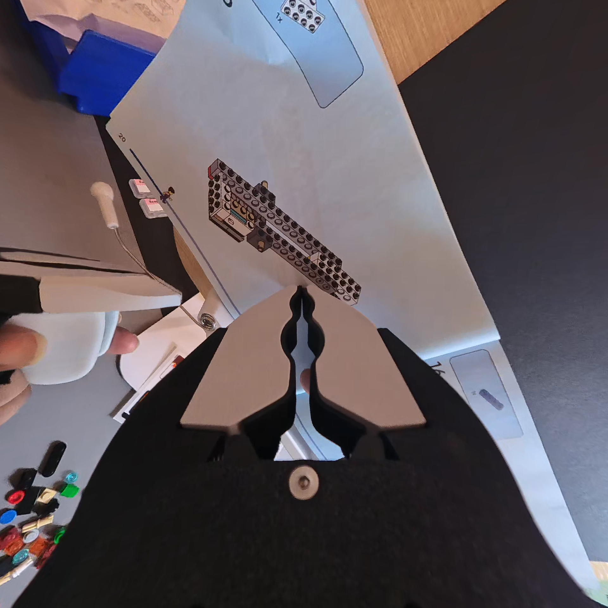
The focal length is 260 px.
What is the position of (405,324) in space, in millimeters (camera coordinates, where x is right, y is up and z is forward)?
(45, -9, 112)

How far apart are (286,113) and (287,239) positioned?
4.9 cm

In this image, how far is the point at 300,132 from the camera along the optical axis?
102mm

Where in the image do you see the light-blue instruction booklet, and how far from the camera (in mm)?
(296, 138), 104 mm

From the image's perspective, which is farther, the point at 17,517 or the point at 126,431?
the point at 17,517

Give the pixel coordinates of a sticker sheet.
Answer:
(154, 375)

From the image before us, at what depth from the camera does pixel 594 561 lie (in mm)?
147

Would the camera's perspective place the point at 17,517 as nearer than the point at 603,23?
No

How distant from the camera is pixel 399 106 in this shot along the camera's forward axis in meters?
0.09

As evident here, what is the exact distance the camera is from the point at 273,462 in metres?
0.05

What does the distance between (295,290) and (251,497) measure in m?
0.08

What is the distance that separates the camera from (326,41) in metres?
0.09

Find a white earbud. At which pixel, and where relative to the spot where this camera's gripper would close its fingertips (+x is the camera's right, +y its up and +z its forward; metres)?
(106, 204), offset (-0.121, 0.053, 0.013)

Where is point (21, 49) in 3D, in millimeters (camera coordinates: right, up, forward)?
(-278, 251, 251)

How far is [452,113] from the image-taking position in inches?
3.86

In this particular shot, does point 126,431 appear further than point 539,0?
No

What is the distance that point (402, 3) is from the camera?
0.303ft

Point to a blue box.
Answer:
[102,72]

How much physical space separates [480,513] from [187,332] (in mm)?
298

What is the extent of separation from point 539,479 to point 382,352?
138mm

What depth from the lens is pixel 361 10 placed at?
86 mm
